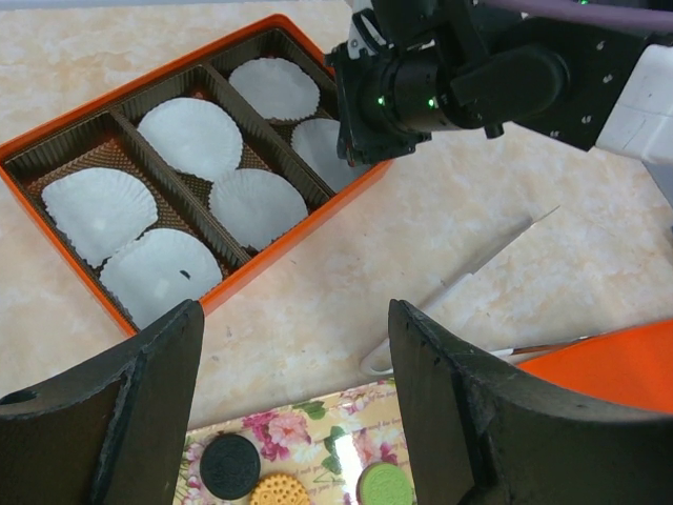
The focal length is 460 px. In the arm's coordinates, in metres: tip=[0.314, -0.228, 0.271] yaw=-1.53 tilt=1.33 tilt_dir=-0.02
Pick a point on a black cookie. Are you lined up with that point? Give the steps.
Black cookie: at (229, 458)
Where the gripper would land if lowered vertically: (222, 408)
Error right in the picture ≈ 0.006 m
Error up in the picture ≈ -0.038 m
Picture right, in the arm's axes = (cos(yaw), sin(yaw)) = (cos(-1.53), sin(-1.53)) = (0.041, -0.999)
Picture up, in the arm's axes = (-sin(yaw), cos(yaw)) = (0.999, 0.041)
Move = error right · picture right + error up · picture up = 0.006 · (0.041, -0.999) + (-0.038) · (0.999, 0.041) = (-0.038, -0.008) m
New position = tip + move = (0.314, -0.228) + (-0.038, -0.008) = (0.276, -0.236) m
Length of the move = √((-0.038)² + (-0.008)²) = 0.039 m
Lined up (within 0.02 m)? 0.039 ≥ 0.02, so no
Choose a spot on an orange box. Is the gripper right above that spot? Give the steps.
Orange box: at (84, 139)
Where the gripper would land if lowered vertically: (222, 408)
Error right in the picture ≈ -0.146 m
Error up in the picture ≈ 0.229 m
Picture right, in the arm's axes = (cos(yaw), sin(yaw)) = (cos(-1.53), sin(-1.53)) = (0.041, -0.999)
Picture up, in the arm's axes = (-sin(yaw), cos(yaw)) = (0.999, 0.041)
Move = error right · picture right + error up · picture up = -0.146 · (0.041, -0.999) + 0.229 · (0.999, 0.041) = (0.223, 0.155) m
New position = tip + move = (0.314, -0.228) + (0.223, 0.155) = (0.537, -0.073) m
Length of the move = √(0.223² + 0.155²) = 0.272 m
Lined up (within 0.02 m)? 0.272 ≥ 0.02, so no
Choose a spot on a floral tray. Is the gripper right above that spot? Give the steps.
Floral tray: at (319, 439)
Where the gripper would land if lowered vertically: (222, 408)
Error right in the picture ≈ 0.080 m
Error up in the picture ≈ -0.022 m
Picture right, in the arm's axes = (cos(yaw), sin(yaw)) = (cos(-1.53), sin(-1.53)) = (0.041, -0.999)
Picture up, in the arm's axes = (-sin(yaw), cos(yaw)) = (0.999, 0.041)
Move = error right · picture right + error up · picture up = 0.080 · (0.041, -0.999) + (-0.022) · (0.999, 0.041) = (-0.019, -0.081) m
New position = tip + move = (0.314, -0.228) + (-0.019, -0.081) = (0.295, -0.309) m
Length of the move = √((-0.019)² + (-0.081)²) = 0.083 m
Lined up (within 0.02 m)? 0.083 ≥ 0.02, so no
